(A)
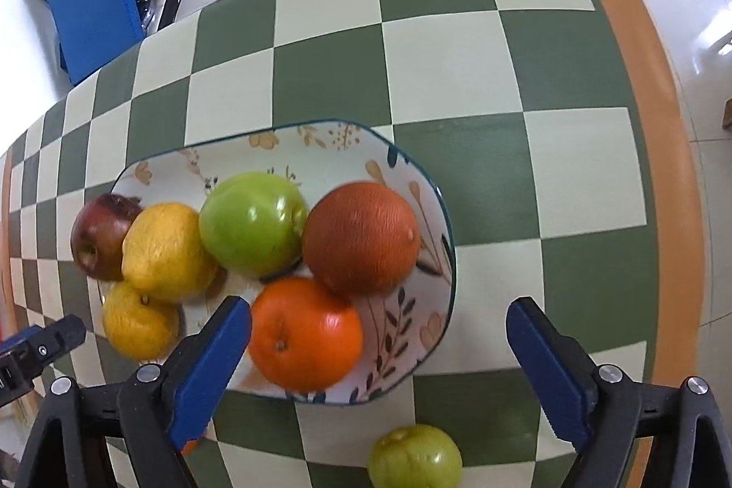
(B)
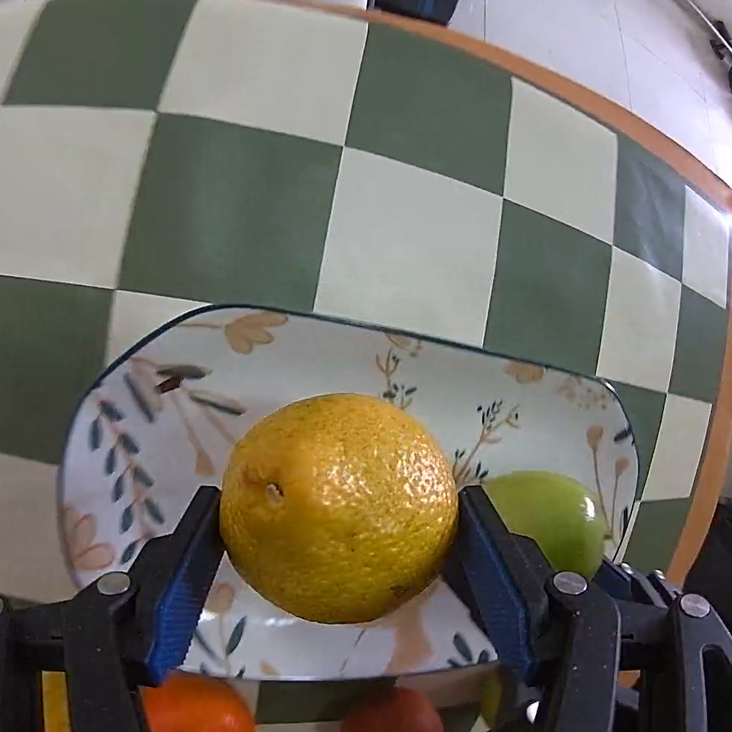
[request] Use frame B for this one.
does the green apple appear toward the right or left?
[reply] right
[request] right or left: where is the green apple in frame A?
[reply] left
